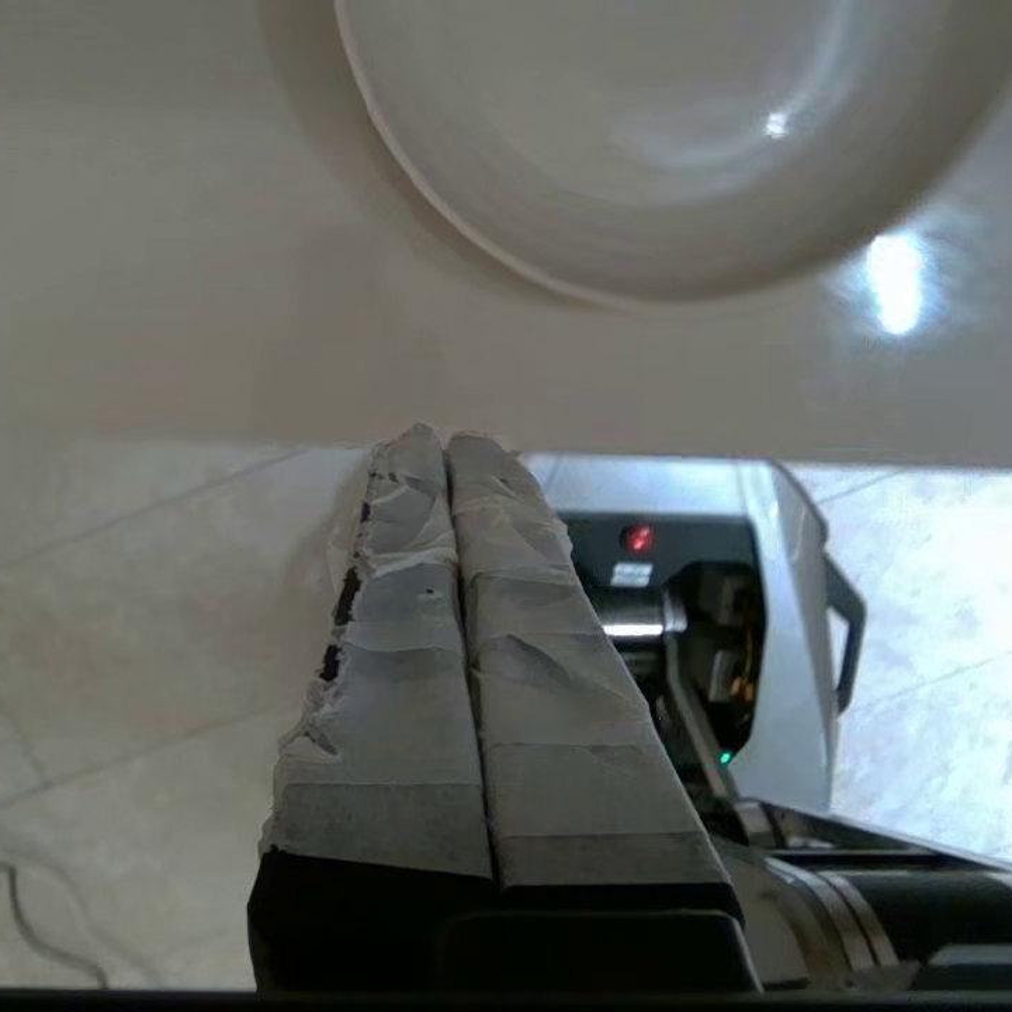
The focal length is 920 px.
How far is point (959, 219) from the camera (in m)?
0.291
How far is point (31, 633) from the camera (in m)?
1.288
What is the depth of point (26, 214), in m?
0.277
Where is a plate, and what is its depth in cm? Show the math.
Pixel: (676, 142)
Edge pixels: (390, 151), (964, 151)
Apparent size = 964 - 390 = 574 px
Physical size ~ 16.4 cm
Distance from the camera = focal length * physical size / apparent size = 920 * 16.4 / 574 = 26.3 cm
